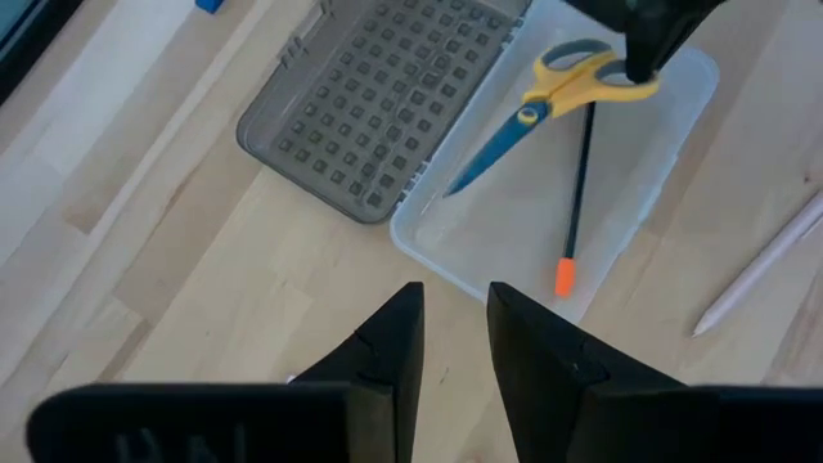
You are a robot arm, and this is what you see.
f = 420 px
What's the along-axis gap between the gripper tips and the dark pencil at (x=563, y=281)? (in centimetres) Answer in JSON. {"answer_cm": 16}
Do you need to move left to be aligned with the dark pencil at (x=563, y=281)? Answer in JSON. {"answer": false}
